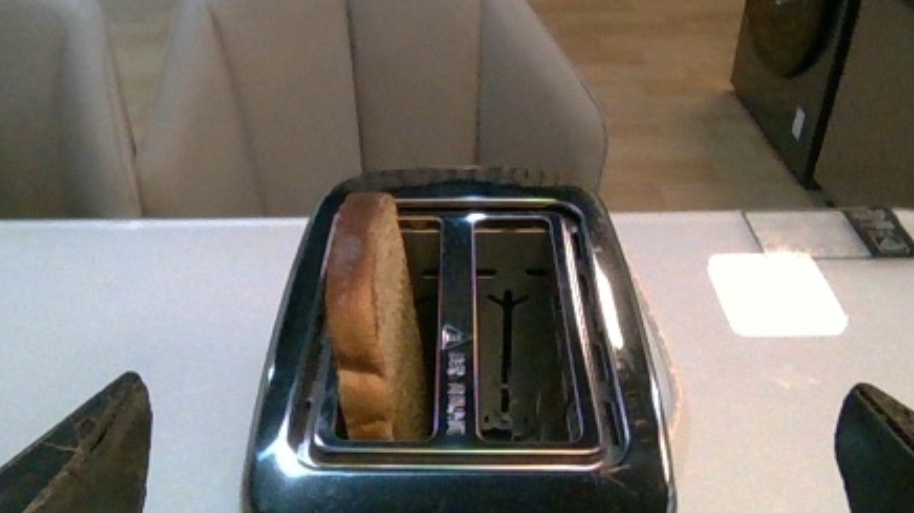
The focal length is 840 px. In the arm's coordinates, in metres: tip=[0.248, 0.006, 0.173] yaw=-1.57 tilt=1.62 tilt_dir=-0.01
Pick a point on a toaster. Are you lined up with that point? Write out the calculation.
Toaster: pixel (462, 424)
Going straight down, the gripper lands: below the image
Error right in the image: about 0.002 m
Error up in the image: about 0.158 m
Image right, in the arm's axes = (cos(yaw), sin(yaw)) = (cos(-1.57), sin(-1.57)) = (0.001, -1.000)
Image up, in the arm's axes = (-sin(yaw), cos(yaw)) = (1.000, 0.001)
Move = error right * image right + error up * image up = 0.002 * (0.001, -1.000) + 0.158 * (1.000, 0.001) = (0.158, -0.002) m
Goal = tip + move = (0.248, 0.006) + (0.158, -0.002) = (0.406, 0.004) m
Length of the move = sqrt(0.158^2 + (-0.002)^2) = 0.158 m
Lined up (within 0.02 m)? 0.158 >= 0.02, so no
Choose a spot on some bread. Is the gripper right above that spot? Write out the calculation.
Bread: pixel (376, 319)
Going straight down, the gripper lands: below the image
Error right in the image: about -0.029 m
Error up in the image: about 0.183 m
Image right, in the arm's axes = (cos(yaw), sin(yaw)) = (cos(-1.57), sin(-1.57)) = (0.001, -1.000)
Image up, in the arm's axes = (-sin(yaw), cos(yaw)) = (1.000, 0.001)
Move = error right * image right + error up * image up = -0.029 * (0.001, -1.000) + 0.183 * (1.000, 0.001) = (0.183, 0.029) m
Goal = tip + move = (0.248, 0.006) + (0.183, 0.029) = (0.431, 0.035) m
Length of the move = sqrt(0.183^2 + 0.029^2) = 0.185 m
Lined up (within 0.02 m)? 0.185 >= 0.02, so no
